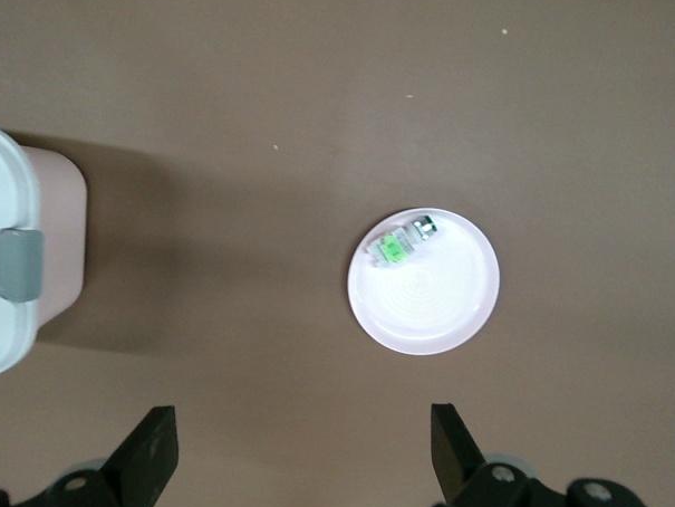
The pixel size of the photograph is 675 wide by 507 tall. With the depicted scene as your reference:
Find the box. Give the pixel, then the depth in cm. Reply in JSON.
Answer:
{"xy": [1, 185], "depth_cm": 36.6}

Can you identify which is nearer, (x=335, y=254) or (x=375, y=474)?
(x=335, y=254)

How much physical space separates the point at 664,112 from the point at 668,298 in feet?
0.762

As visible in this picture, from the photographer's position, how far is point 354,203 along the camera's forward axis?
52.6 centimetres

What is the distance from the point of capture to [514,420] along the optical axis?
58.1 centimetres

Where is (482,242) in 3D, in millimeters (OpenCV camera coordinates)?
(176, -13, 527)

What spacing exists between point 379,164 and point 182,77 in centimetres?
25.1

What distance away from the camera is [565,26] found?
0.493 metres

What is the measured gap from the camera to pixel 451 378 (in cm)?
56.8

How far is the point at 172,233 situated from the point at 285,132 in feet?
0.610

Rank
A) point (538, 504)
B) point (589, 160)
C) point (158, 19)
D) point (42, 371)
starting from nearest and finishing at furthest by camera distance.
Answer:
point (538, 504)
point (158, 19)
point (589, 160)
point (42, 371)

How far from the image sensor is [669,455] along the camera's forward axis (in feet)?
1.948

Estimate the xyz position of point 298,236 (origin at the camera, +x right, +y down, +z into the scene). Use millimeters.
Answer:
(-48, -21, 532)

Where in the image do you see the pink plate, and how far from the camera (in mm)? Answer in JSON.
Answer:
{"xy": [431, 304], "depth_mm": 548}

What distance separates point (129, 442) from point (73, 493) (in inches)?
0.94

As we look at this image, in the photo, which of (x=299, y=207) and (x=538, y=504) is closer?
(x=538, y=504)

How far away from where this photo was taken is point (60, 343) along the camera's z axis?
0.552 metres

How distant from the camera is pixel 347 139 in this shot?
512mm

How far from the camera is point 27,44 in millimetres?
487
